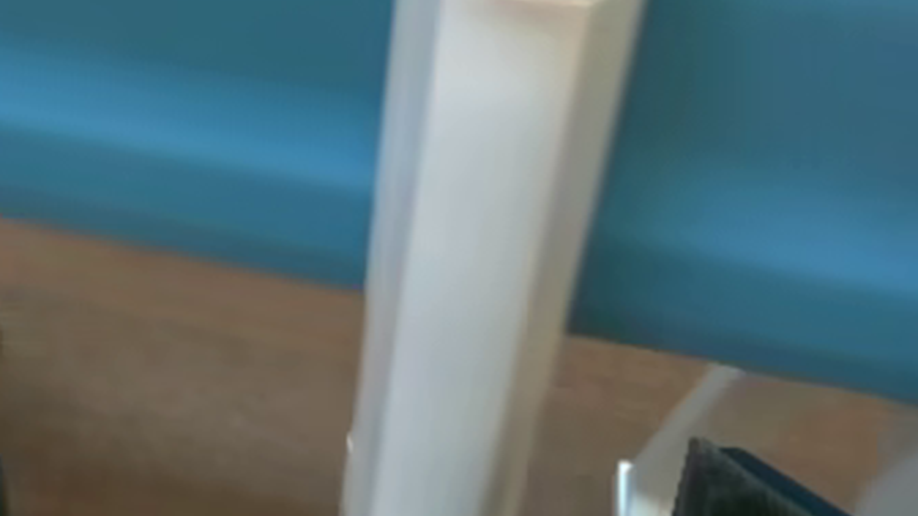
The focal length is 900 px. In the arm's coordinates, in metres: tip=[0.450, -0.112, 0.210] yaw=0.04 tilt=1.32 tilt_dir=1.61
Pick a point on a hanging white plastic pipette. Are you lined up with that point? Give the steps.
Hanging white plastic pipette: pixel (504, 181)
Spot straight below the gripper: below the image
Gap right in the image ≈ 0.016 m
Gap up in the image ≈ 0.026 m
Image right, in the arm's axes = (cos(yaw), sin(yaw)) = (cos(0.04), sin(0.04)) = (0.999, 0.040)
Image up, in the arm's axes = (-sin(yaw), cos(yaw)) = (-0.040, 0.999)
Move = gap right × image right + gap up × image up = 0.016 × (0.999, 0.040) + 0.026 × (-0.040, 0.999) = (0.015, 0.027) m
Goal = tip + move = (0.450, -0.112) + (0.015, 0.027) = (0.465, -0.085) m
Distance to move = √(0.015² + 0.027²) = 0.031 m
Lined up (within 0.02 m)? 0.031 ≥ 0.02, so no
